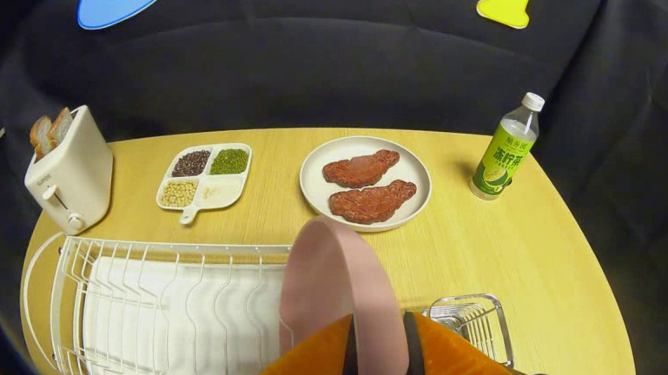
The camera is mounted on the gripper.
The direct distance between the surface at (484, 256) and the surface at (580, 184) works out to 61.5 cm.
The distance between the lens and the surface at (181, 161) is 47.3 cm.
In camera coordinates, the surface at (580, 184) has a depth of 62.8 cm.
